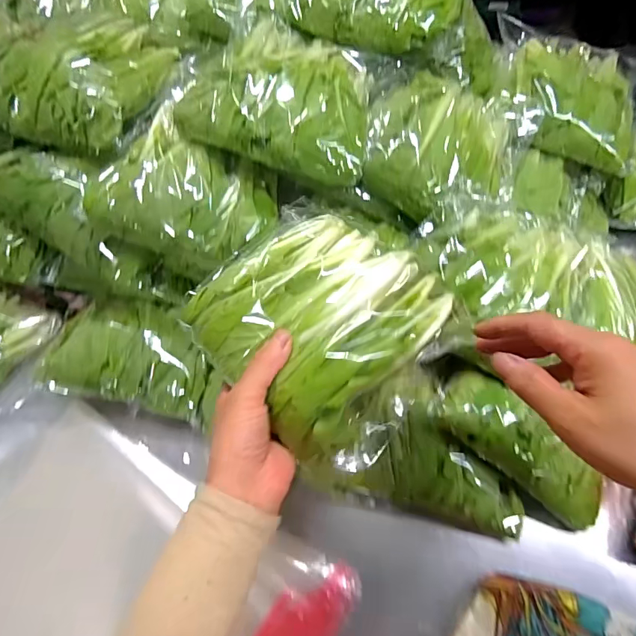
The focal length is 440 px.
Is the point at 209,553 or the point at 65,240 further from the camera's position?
the point at 65,240

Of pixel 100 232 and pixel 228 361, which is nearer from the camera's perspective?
pixel 228 361

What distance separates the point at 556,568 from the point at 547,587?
0.028 metres

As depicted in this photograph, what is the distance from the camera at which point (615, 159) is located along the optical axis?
56.0 cm

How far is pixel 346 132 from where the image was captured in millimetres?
439

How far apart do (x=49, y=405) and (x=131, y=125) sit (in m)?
0.342

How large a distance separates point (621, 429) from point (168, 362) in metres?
0.435

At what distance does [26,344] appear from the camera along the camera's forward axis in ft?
1.766

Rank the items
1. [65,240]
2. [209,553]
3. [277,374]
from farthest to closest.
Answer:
1. [65,240]
2. [277,374]
3. [209,553]

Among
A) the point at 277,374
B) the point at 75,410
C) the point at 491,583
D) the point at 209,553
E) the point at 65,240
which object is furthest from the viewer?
the point at 75,410

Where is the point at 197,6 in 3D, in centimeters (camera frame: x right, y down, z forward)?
(-14.5, -37.6, 52.9)

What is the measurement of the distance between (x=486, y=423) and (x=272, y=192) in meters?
0.342

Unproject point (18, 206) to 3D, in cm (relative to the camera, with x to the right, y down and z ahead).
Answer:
(-32.2, -11.9, 47.1)

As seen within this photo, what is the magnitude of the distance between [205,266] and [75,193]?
16.7 centimetres

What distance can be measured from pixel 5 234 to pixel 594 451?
23.46 inches

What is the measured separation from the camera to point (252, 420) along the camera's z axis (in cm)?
29.7

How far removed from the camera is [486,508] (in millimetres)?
439

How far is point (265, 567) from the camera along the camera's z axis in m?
0.492

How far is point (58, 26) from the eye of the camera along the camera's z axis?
483 millimetres

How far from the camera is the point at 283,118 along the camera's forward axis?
43.4 centimetres

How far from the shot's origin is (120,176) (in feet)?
1.482

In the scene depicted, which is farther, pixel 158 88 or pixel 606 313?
pixel 158 88

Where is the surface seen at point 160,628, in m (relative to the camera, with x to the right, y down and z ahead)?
(-0.090, 0.178, 0.251)
